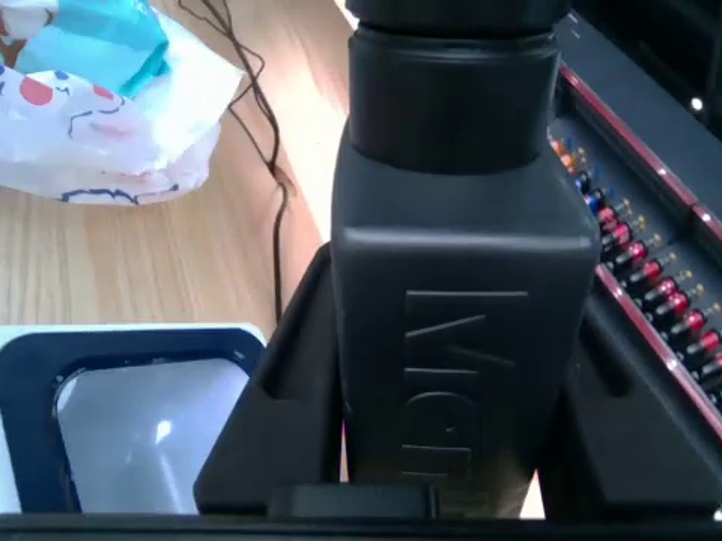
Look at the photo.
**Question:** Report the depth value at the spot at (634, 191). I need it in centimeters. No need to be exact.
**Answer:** 179 cm

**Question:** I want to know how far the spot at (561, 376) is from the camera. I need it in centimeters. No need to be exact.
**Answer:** 7 cm

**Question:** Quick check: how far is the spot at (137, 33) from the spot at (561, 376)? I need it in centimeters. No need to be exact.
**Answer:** 31 cm

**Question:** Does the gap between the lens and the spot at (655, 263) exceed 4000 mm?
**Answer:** no

